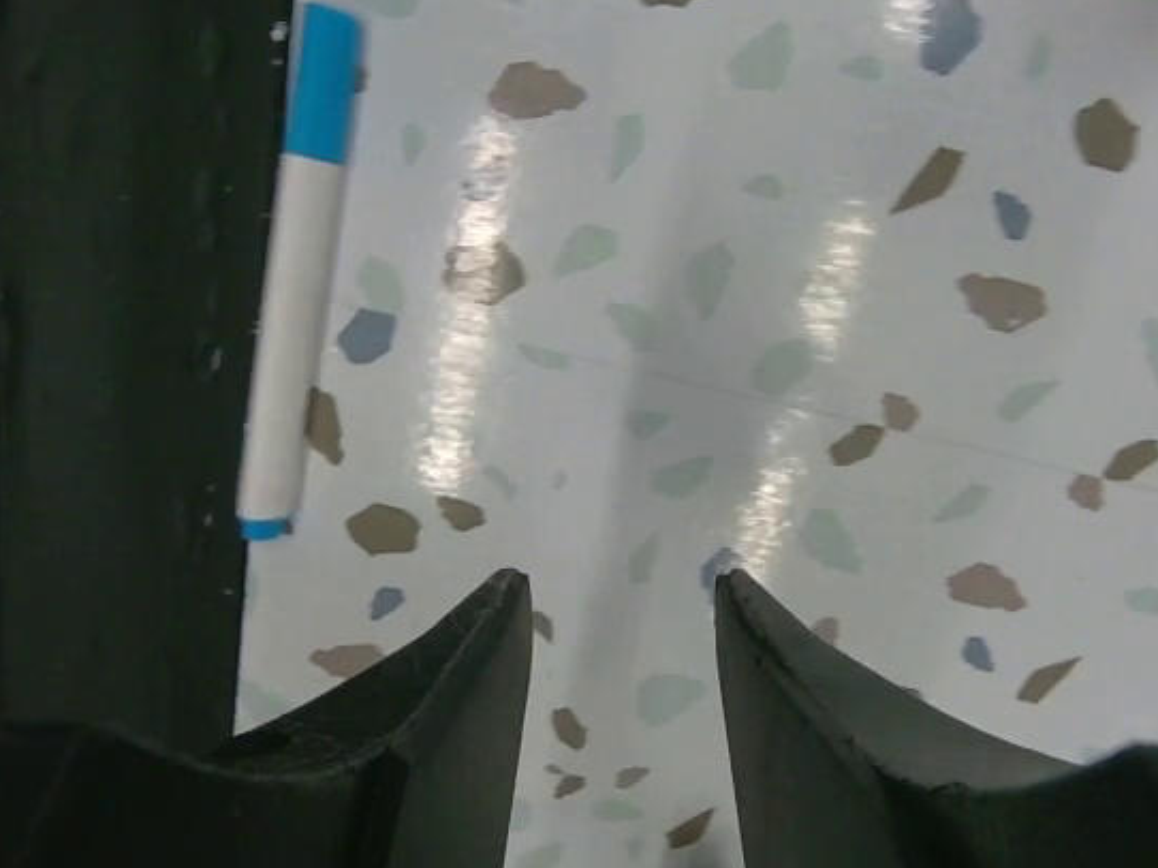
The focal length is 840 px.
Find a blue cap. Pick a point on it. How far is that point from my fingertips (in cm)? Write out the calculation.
Where the fingertips would meet: at (620, 589), depth ≈ 14.9 cm
Blue cap: at (327, 56), depth ≈ 17.6 cm
Ahead = object depth - fingertip depth = 17.6 - 14.9 = 2.7 cm
Right of the fingertips ≈ -6.2 cm
Down from the fingertips ≈ -10.9 cm
Total distance = sqrt(ahead^2 + right^2 + down^2) = sqrt(2.7^2 + (-6.2)^2 + (-10.9)^2) = 12.8 cm
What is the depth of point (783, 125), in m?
0.183
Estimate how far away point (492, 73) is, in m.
0.183
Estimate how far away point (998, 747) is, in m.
0.071
